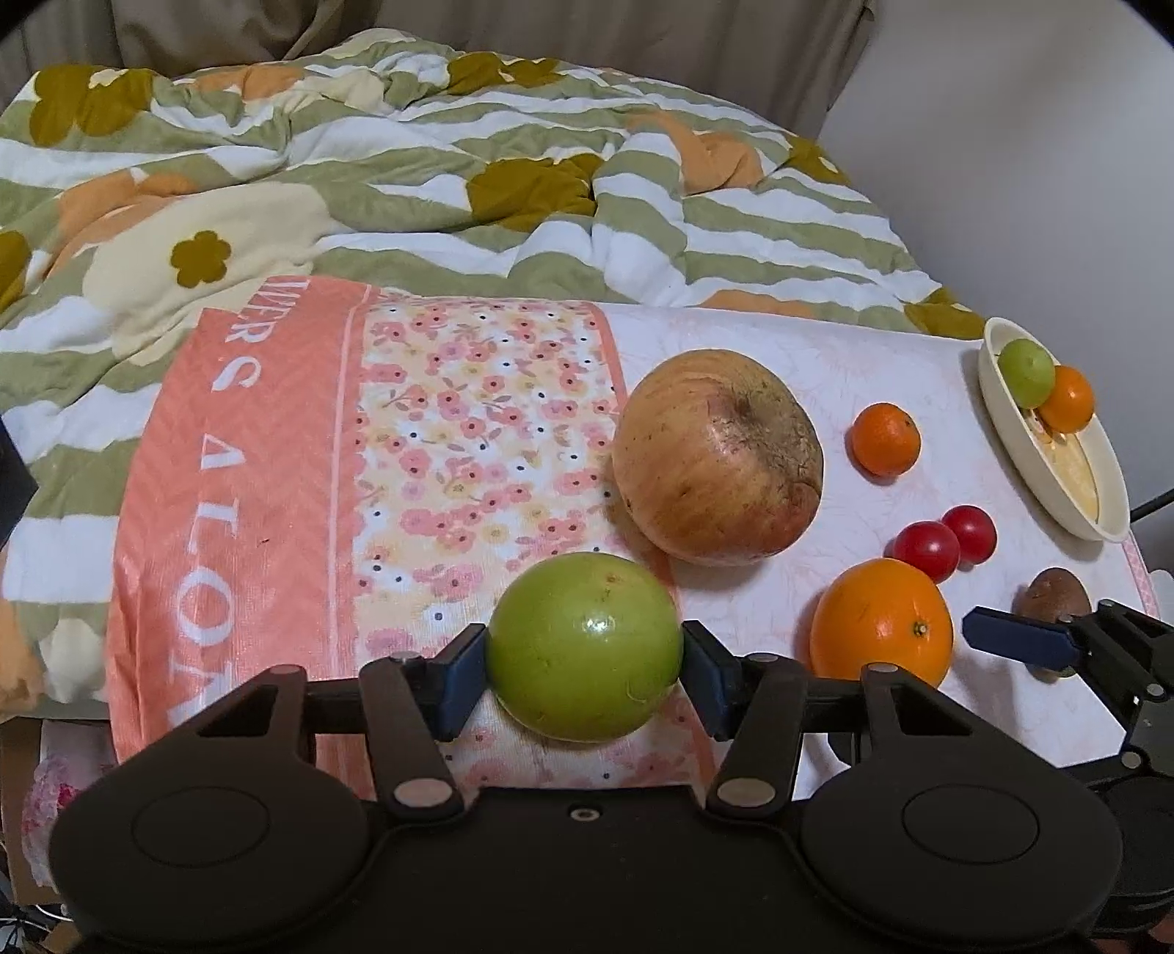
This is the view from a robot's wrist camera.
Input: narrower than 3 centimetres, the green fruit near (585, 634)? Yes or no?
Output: no
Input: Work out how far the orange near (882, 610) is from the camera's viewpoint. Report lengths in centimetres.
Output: 16.0 centimetres
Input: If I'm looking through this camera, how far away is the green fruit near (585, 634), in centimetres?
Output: 12.3 centimetres
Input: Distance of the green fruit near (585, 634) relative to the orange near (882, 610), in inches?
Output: 4.1 inches
